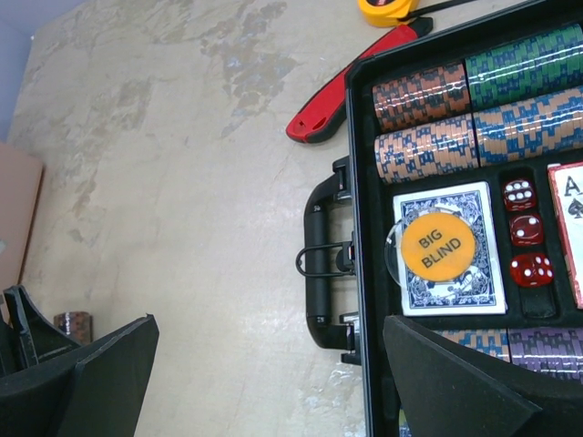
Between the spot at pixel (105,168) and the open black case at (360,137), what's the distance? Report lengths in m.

0.392

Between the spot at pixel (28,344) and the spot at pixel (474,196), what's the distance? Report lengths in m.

0.414

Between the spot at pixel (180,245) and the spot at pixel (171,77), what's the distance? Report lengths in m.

0.238

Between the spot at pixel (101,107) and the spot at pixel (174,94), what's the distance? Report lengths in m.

0.156

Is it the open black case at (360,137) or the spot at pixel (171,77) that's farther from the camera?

spot at pixel (171,77)

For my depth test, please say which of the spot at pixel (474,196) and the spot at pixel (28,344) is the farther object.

spot at pixel (28,344)

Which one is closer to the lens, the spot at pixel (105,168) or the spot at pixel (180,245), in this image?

spot at pixel (180,245)

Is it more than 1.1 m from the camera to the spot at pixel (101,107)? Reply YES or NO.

NO

